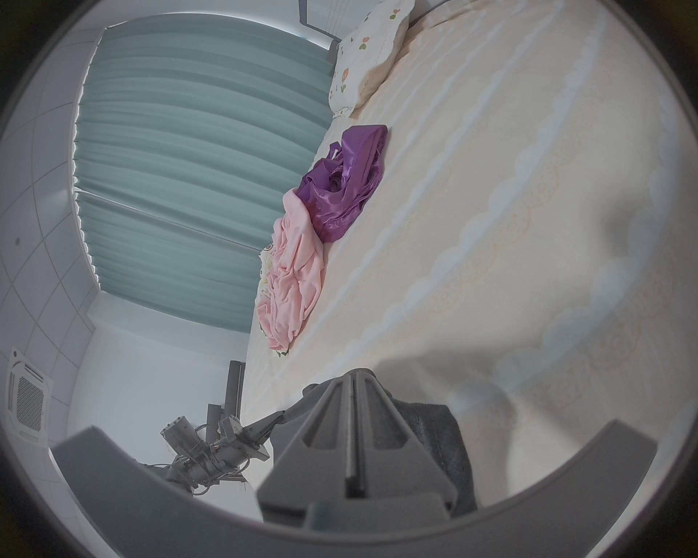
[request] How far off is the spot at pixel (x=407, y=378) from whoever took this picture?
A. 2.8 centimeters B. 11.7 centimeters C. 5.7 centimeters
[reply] B
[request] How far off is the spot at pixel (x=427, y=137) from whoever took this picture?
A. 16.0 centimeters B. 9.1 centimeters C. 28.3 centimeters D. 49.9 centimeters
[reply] A
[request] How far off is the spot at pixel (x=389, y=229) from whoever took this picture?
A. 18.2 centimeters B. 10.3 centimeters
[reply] A
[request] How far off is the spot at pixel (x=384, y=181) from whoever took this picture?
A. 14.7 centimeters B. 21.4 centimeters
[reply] B
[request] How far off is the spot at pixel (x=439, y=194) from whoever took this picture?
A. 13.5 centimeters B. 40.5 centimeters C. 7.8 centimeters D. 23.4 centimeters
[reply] A
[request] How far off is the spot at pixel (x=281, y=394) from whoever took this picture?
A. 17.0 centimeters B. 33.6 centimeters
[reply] B
